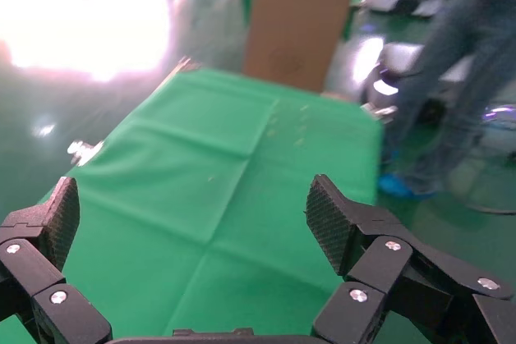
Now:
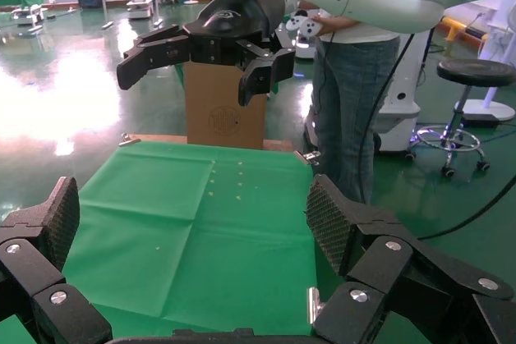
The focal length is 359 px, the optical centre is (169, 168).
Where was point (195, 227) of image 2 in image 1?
[251, 163]
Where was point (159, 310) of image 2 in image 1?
[208, 238]
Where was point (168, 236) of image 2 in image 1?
[223, 167]
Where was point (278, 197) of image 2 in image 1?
[341, 148]
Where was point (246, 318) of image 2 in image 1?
[295, 259]
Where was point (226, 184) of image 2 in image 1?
[287, 126]
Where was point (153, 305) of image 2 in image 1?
[202, 231]
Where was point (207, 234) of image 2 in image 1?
[263, 172]
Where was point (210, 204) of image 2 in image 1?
[268, 144]
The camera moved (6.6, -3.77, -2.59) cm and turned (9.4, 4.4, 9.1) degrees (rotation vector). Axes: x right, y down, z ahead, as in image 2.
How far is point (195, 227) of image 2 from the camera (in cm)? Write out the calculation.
In image 1: (251, 163)
Lens distortion: small
Without the rotation = (251, 163) rotated by (-9.4, -4.4, -9.1) degrees = (226, 211)
Parallax in x = 226 - 195 = 31 px
Pixels from centre = 226 - 169 = 57 px
Depth = (focal length × move right - pixels from centre × move ahead) / parallax = (359 × 6.6 - 57 × (-2.59)) / 31 = (2369.4 - (-147.63)) / 31 = 2517.03 / 31 = 81.2 cm
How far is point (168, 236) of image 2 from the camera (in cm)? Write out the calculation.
In image 1: (223, 167)
Lens distortion: small
Without the rotation = (223, 167) rotated by (-9.4, -4.4, -9.1) degrees = (199, 220)
Parallax in x = 199 - 168 = 31 px
Pixels from centre = 199 - 169 = 30 px
Depth = (focal length × move right - pixels from centre × move ahead) / parallax = (359 × 6.6 - 30 × (-2.59)) / 31 = (2369.4 - (-77.7)) / 31 = 2447.1 / 31 = 78.9 cm
